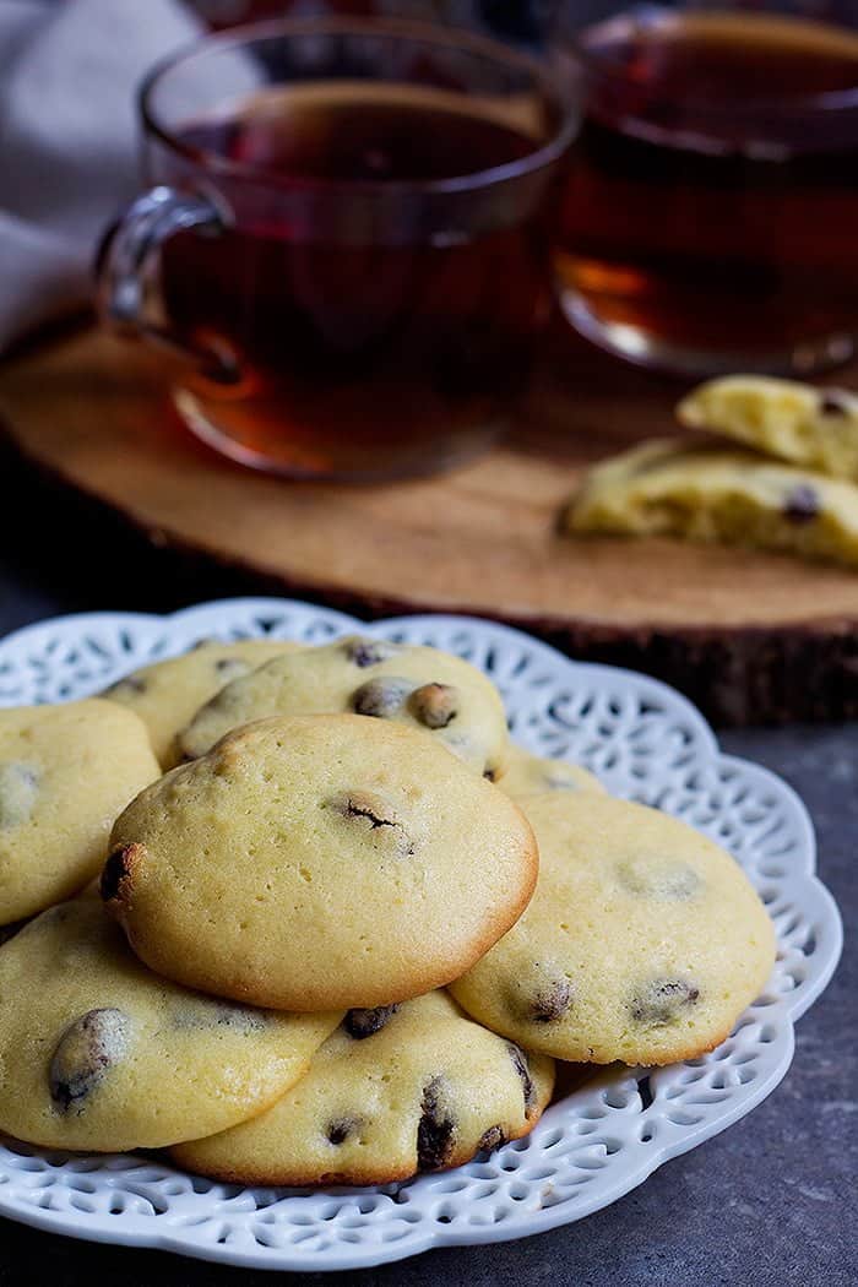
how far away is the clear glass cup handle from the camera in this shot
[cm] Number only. 50.2
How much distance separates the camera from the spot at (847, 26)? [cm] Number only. 56.4
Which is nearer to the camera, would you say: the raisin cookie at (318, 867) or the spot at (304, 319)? raisin cookie at (318, 867)
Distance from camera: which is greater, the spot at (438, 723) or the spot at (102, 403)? spot at (102, 403)
